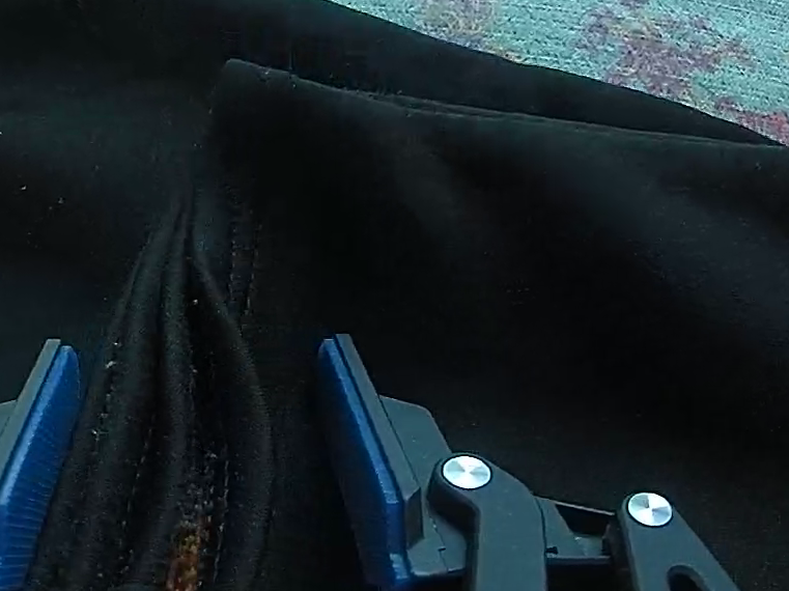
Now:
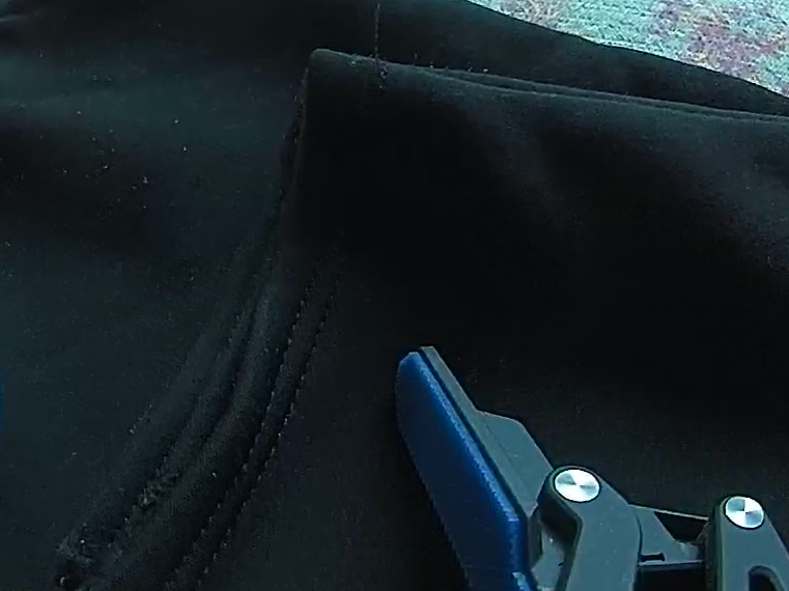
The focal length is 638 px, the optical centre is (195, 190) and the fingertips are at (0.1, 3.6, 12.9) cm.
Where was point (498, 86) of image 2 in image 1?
[405, 106]
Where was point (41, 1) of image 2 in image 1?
out of view
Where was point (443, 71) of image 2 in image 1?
[352, 90]
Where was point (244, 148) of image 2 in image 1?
[159, 163]
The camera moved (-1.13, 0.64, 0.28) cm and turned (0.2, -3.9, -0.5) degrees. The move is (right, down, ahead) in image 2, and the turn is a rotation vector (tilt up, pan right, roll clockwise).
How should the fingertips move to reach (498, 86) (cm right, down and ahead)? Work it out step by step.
In image 1: (405, 106)
Lens distortion: too large to triangulate
Estimated depth ≈ 12.9 cm
Right of the camera ≈ 6.7 cm
Down from the camera ≈ -2.3 cm
Offset = (right, down, depth) − fingertips = (6.7, -2.3, 12.9) − (0.1, 3.6, 12.9) = (6.6, -5.9, 0.0) cm
Is that point where the fingertips would close? no
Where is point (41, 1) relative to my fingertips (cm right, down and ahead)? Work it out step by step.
In image 1: out of view, so can't triangulate
Estimated depth ≈ 23.5 cm
Right of the camera ≈ -6.0 cm
Down from the camera ≈ -7.3 cm
Offset = (right, down, depth) − fingertips = (-6.0, -7.3, 23.5) − (0.1, 3.6, 12.9) = (-6.1, -10.9, 10.6) cm
Is that point where the fingertips would close? no
